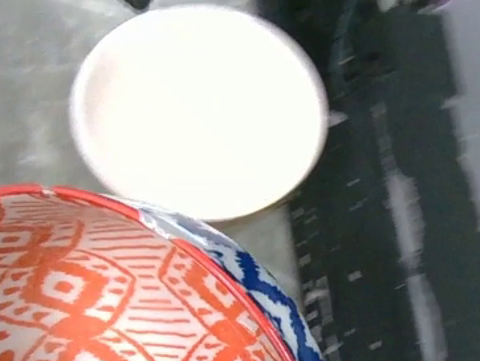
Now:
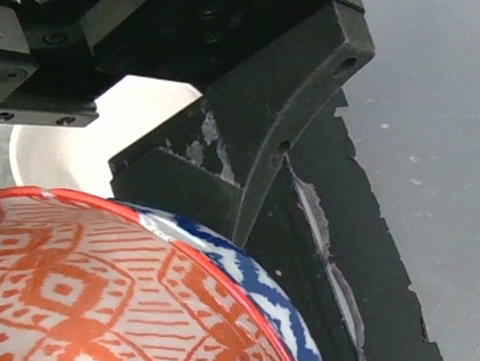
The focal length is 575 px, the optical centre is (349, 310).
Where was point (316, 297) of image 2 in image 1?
[394, 313]
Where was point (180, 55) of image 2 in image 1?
moved
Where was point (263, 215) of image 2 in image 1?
[343, 208]
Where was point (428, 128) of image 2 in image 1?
out of view
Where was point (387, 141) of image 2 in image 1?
out of view
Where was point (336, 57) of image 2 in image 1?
moved
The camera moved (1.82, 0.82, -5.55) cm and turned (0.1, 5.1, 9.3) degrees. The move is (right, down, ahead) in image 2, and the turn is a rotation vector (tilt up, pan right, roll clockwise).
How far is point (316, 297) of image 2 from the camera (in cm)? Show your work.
In image 1: (394, 313)
Lens distortion: small
With the camera's turn undone = (394, 313) rotated by (-0.1, -5.1, -9.3) degrees = (343, 311)
Disparity in x = 343 - 316 = 27 px
Pixels from centre = 343 - 349 = -6 px
Depth = (focal length × move right - pixels from centre × move ahead) / disparity = (575 × 1.82 - (-6) × (-5.55)) / 27 = (1046.5 - 33.3) / 27 = 1013.2 / 27 = 37.5 cm
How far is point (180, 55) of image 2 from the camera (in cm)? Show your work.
In image 1: it moved, so can't triangulate
Depth by eye ≈ 14.9 cm
